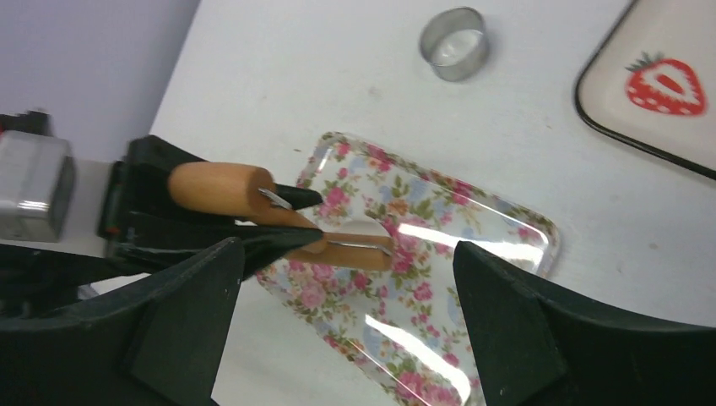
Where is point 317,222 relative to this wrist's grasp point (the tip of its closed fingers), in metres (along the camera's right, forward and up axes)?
(-0.044, 0.302, -0.007)

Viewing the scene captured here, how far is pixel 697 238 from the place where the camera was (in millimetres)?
274

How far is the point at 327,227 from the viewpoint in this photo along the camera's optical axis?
1.452ft

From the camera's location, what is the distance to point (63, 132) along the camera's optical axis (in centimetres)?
65.1

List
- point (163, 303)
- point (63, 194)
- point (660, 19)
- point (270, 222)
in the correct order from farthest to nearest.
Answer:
point (660, 19) > point (270, 222) > point (63, 194) > point (163, 303)

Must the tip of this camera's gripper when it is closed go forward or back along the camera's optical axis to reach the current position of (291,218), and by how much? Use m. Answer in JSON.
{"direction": "forward", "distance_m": 0.107}

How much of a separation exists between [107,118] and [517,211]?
0.75m

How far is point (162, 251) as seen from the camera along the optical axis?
0.21 meters

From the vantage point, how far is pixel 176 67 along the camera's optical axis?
72.3 cm

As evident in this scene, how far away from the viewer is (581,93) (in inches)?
13.24

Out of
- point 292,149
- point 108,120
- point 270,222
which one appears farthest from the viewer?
point 108,120

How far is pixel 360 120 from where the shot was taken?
46.0cm

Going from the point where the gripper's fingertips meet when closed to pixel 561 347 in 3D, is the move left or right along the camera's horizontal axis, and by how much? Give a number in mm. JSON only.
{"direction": "right", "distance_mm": 44}

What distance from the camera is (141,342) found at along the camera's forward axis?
0.08 m

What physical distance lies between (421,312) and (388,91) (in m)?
0.26

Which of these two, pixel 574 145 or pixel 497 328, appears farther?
pixel 574 145

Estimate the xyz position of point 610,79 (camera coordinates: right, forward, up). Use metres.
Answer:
(0.231, 0.327, 0.111)

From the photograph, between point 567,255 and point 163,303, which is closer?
point 163,303

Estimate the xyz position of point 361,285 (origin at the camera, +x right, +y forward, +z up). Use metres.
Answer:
(0.007, 0.399, -0.090)

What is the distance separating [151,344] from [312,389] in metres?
0.36

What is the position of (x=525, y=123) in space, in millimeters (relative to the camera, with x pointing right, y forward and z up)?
(168, 358, 77)

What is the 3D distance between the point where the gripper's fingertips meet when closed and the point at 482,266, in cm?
5.5

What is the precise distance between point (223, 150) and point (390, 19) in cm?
31.7

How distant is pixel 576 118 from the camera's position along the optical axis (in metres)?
0.34

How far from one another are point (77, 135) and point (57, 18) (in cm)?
19.6

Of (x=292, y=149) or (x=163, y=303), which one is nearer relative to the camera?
(x=163, y=303)

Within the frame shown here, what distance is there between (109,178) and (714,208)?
42.2 cm
